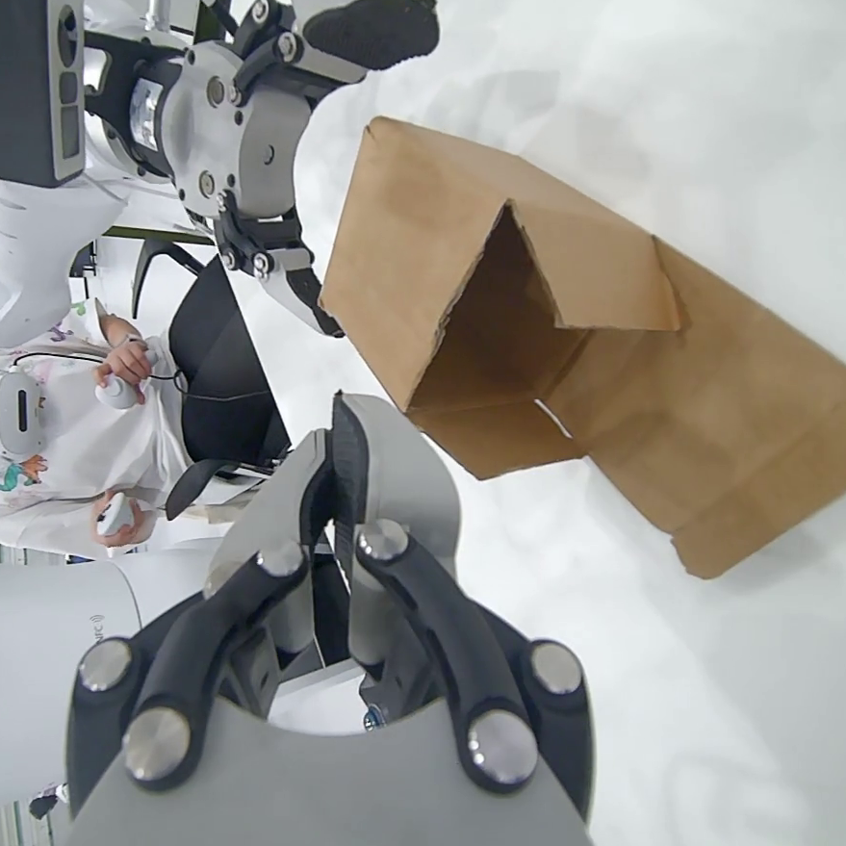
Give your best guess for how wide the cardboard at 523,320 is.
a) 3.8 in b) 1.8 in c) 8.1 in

a)

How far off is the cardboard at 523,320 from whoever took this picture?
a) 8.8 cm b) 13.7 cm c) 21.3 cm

c)

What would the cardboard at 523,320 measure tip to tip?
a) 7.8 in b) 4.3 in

a)

